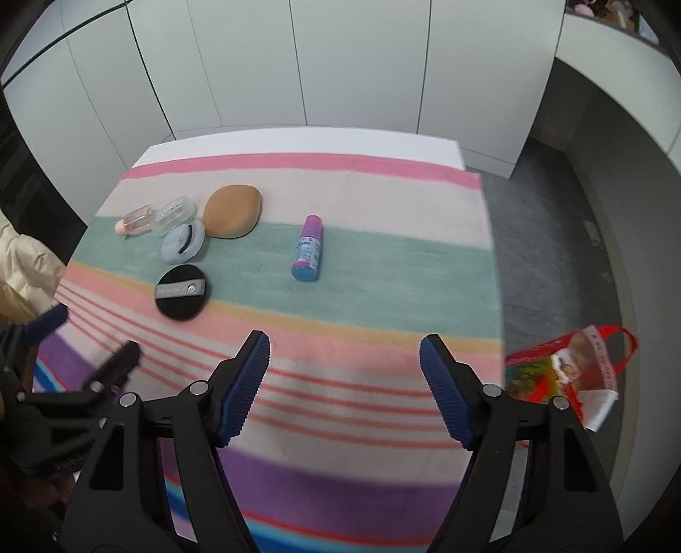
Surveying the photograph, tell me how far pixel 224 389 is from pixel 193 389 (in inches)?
0.45

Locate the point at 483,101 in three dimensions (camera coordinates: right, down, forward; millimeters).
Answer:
(507, -596, 695)

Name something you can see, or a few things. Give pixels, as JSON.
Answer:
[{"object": "red bag", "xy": [562, 373]}]

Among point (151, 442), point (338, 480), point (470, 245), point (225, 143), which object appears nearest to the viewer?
point (151, 442)

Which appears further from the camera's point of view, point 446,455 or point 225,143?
point 225,143

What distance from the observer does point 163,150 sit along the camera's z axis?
0.350 metres

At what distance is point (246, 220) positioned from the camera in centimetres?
22.9

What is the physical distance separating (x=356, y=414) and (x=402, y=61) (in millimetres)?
975

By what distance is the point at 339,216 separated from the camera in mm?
240

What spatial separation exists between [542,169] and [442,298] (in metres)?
1.346

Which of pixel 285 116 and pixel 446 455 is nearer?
pixel 446 455

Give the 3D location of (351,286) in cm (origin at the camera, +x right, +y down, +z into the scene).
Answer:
(0.8, 1.4, 20.3)

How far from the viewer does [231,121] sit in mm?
1066

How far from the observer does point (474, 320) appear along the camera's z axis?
7.19 inches

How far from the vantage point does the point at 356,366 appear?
0.172 m

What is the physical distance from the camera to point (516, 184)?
3.008 ft

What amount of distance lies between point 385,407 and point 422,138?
317mm

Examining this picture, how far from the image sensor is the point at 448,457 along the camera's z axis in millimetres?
133
